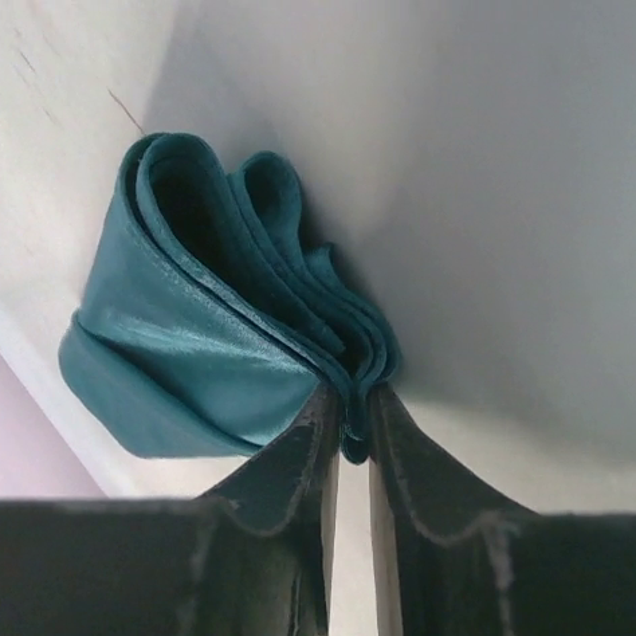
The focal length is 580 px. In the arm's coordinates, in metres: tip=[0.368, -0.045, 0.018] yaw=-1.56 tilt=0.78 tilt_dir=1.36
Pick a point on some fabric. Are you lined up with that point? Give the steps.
Fabric: pixel (219, 321)
Going straight down, the gripper lands at: (375, 371)
Offset right in the image ≈ -0.030 m
Offset up in the image ≈ 0.015 m
Image right, in the arm's axes = (cos(yaw), sin(yaw)) = (cos(-1.56), sin(-1.56)) = (0.011, -1.000)
Image up, in the arm's axes = (-sin(yaw), cos(yaw)) = (1.000, 0.011)
Move = offset right · image right + offset up · image up = -0.030 · (0.011, -1.000) + 0.015 · (1.000, 0.011) = (0.015, 0.030) m
New position = tip + move = (0.368, -0.045) + (0.015, 0.030) = (0.383, -0.015) m
Length of the move = √(0.015² + 0.030²) = 0.034 m
Lined up (within 0.02 m)? 0.034 ≥ 0.02, so no
